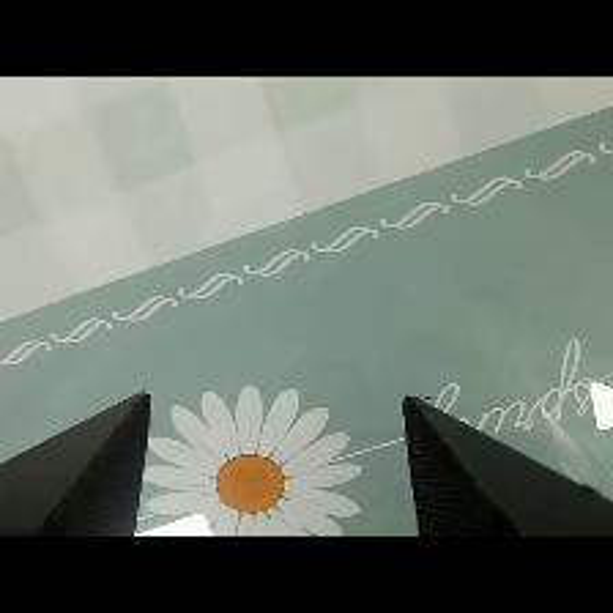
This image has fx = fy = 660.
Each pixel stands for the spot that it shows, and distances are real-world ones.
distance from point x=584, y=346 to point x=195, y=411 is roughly 0.20 m
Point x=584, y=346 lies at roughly 0.34 m from the camera.
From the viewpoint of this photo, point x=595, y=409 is 0.35 m away.
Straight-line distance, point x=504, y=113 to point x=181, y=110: 0.15 m.
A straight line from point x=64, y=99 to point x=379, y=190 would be 0.15 m long.
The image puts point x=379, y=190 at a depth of 0.31 m.
